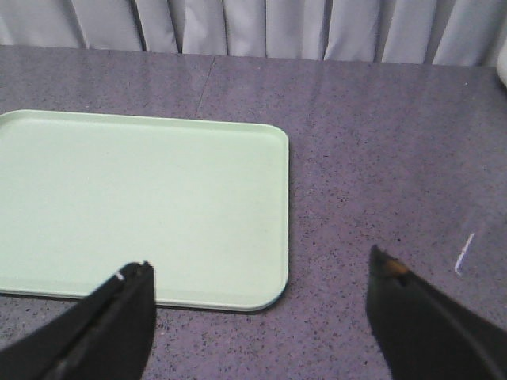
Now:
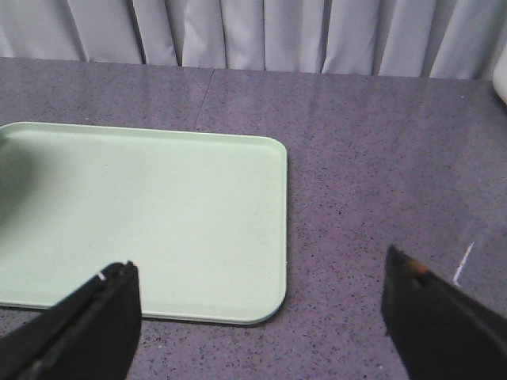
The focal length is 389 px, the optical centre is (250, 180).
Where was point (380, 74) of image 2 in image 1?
[383, 60]
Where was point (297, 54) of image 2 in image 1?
[299, 40]
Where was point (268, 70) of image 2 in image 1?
[269, 56]
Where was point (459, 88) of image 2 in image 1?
[463, 75]
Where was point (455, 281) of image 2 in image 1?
[456, 268]
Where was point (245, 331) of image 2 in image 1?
[247, 317]
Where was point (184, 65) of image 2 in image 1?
[185, 52]
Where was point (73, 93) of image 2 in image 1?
[73, 81]
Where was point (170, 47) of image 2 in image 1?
[171, 34]
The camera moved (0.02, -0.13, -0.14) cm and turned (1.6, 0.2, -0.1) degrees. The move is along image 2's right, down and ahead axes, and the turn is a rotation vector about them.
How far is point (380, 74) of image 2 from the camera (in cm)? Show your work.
Match in image 1: (383, 60)
Lens distortion: small
With the camera's turn undone = (383, 60) rotated by (-1.6, -0.2, 0.1) degrees = (381, 72)
Disparity in y = 72 - 74 = -2 px, too small to triangulate
Depth by eye ≈ 69.6 cm
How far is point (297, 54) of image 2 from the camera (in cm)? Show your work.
Match in image 1: (299, 40)
Lens distortion: small
With the camera's turn undone = (299, 40) rotated by (-1.6, -0.2, 0.1) degrees = (297, 52)
Disparity in y = 52 - 54 = -2 px, too small to triangulate
Depth by eye ≈ 69.5 cm
